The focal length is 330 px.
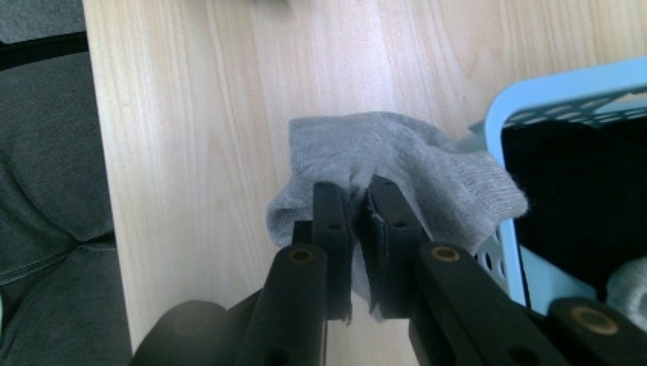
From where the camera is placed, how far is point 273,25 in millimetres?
213

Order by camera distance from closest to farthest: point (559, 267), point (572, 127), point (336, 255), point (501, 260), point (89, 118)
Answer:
point (336, 255) → point (501, 260) → point (572, 127) → point (559, 267) → point (89, 118)

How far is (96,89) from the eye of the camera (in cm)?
21.6

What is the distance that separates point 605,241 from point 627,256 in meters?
0.014

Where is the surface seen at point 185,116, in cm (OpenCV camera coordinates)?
(-8.9, -4.3, 21.3)

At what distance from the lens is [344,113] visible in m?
0.210

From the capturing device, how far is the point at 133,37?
8.51 inches

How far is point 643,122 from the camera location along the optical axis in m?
0.189

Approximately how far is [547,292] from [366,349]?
0.115m

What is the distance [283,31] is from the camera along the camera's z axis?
21.3 cm

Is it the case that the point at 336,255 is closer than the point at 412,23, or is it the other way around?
the point at 336,255

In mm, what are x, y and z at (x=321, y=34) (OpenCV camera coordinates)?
(-1, -95, 212)

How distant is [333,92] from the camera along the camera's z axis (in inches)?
8.31

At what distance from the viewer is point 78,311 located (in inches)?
12.11

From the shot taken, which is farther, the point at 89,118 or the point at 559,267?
the point at 89,118

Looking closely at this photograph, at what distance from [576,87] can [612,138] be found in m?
0.095

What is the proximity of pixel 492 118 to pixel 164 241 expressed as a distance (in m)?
0.197

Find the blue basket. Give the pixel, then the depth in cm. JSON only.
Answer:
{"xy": [504, 115], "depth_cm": 12.4}
